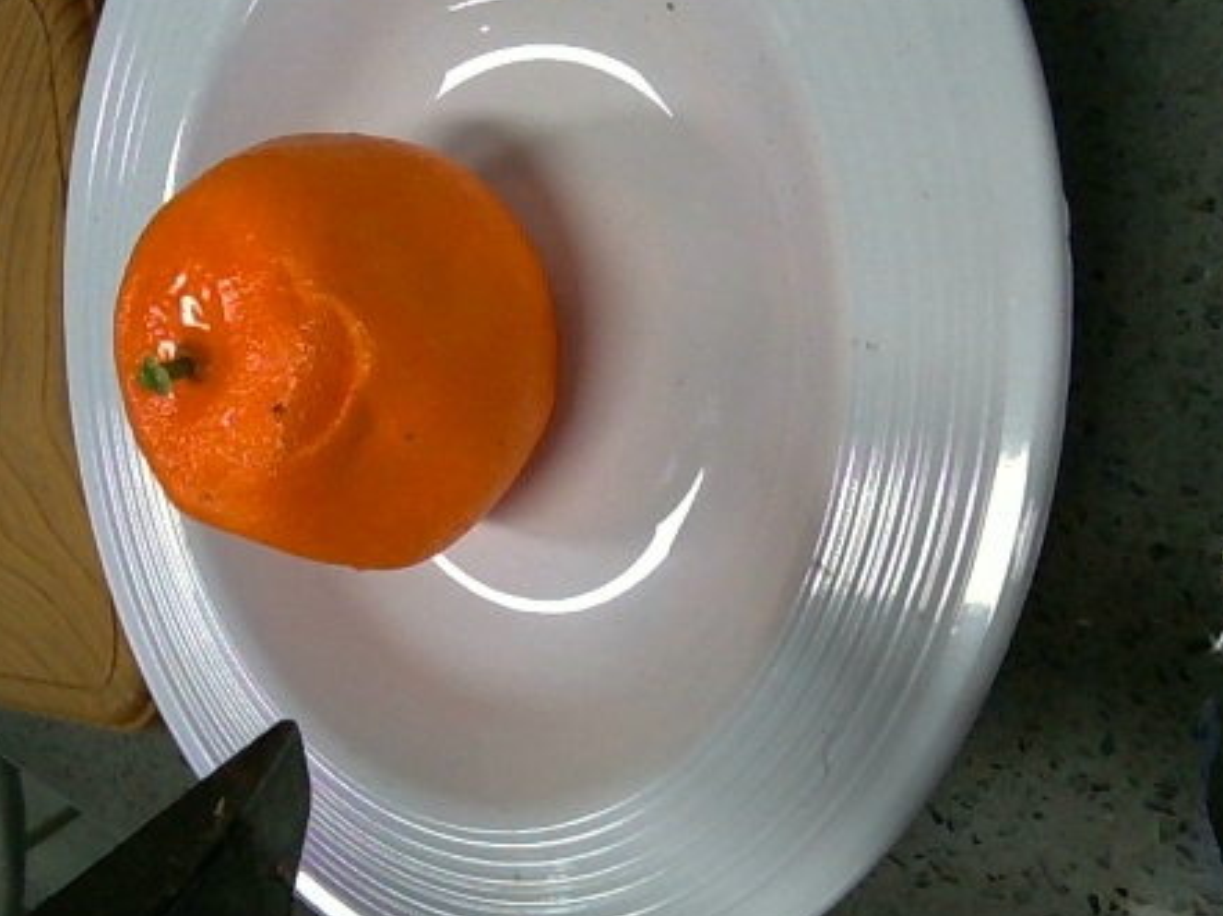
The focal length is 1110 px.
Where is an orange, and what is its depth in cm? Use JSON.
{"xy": [341, 336], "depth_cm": 15.8}
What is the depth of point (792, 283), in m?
0.168
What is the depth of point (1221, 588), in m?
0.144
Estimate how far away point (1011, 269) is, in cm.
12.1
